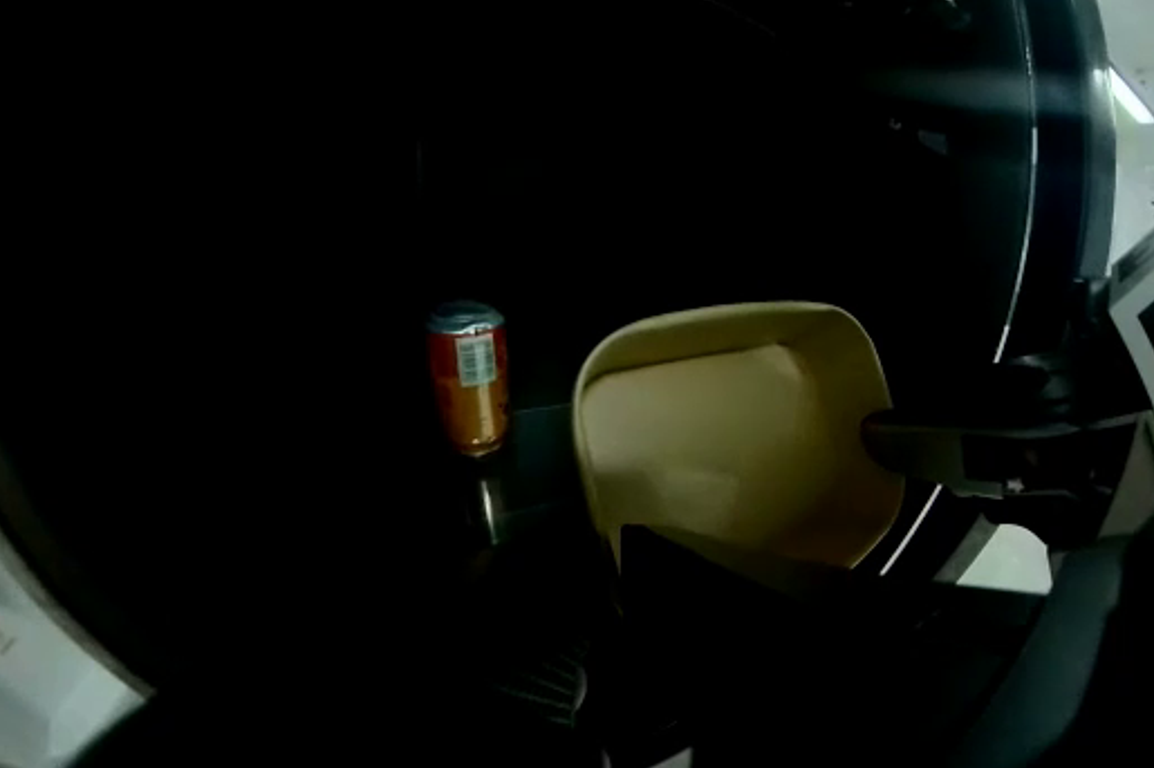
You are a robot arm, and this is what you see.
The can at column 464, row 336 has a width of 0.052 meters.
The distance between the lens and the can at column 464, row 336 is 0.225 meters.
